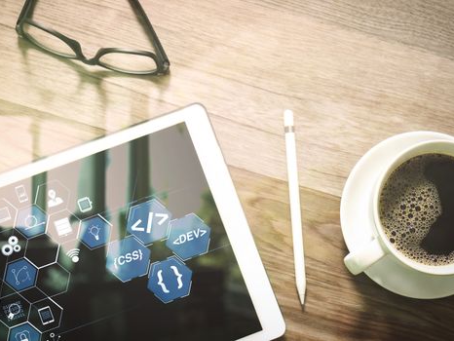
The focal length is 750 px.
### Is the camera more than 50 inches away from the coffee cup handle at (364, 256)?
nope

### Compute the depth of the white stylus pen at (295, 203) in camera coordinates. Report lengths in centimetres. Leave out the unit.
64.2

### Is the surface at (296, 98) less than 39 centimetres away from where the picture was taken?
nope

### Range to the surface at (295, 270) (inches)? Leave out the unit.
25.0

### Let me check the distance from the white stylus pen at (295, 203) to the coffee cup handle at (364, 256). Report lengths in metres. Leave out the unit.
0.091

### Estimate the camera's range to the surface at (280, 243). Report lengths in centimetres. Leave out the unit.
64.3

